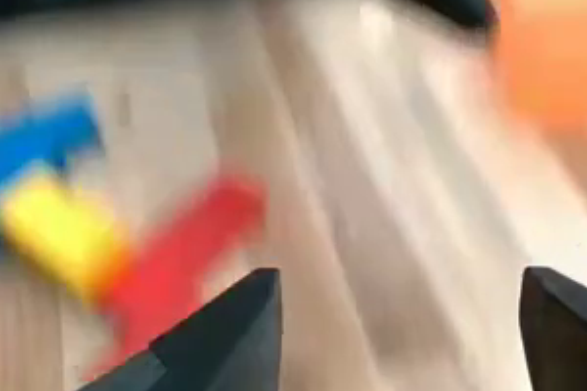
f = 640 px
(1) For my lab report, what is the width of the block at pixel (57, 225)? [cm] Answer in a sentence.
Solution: The block at pixel (57, 225) is roughly 3.5 cm across.
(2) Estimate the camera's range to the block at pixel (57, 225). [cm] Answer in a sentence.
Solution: The block at pixel (57, 225) has a depth from the camera of 28.5 cm.
